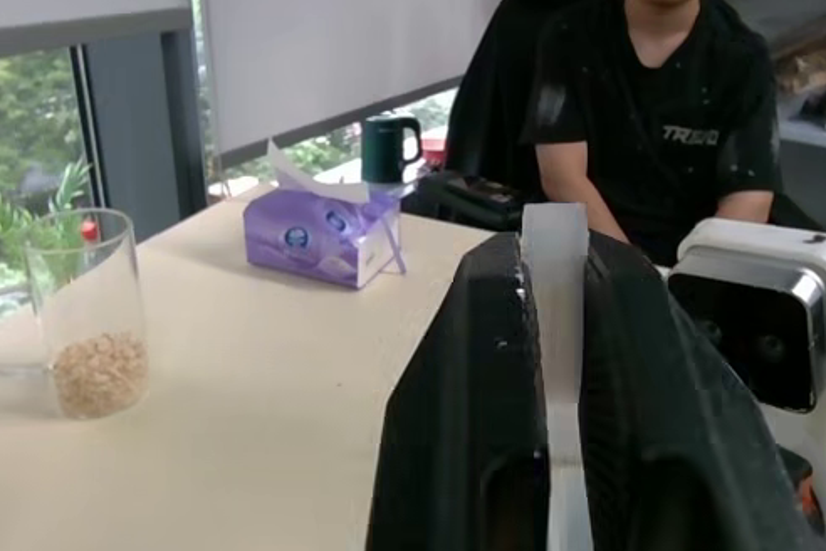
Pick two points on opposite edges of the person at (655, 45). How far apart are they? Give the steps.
Actual span ≈ 36.4 cm
Edges: (536, 55), (761, 37)
Span in the image = √((761 - 536)² + (55 - 37)²) = 226 px
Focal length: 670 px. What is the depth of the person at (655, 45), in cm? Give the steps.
Depth = focal length × actual span / span in the image = 670 × 36.4 / 226 = 107.9 cm
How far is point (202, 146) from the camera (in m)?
1.029
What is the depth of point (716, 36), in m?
1.056
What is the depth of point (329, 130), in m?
1.264
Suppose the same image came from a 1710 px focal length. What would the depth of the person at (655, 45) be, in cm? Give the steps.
Depth = focal length × actual span / span in the image = 1710 × 36.4 / 226 = 275.4 cm
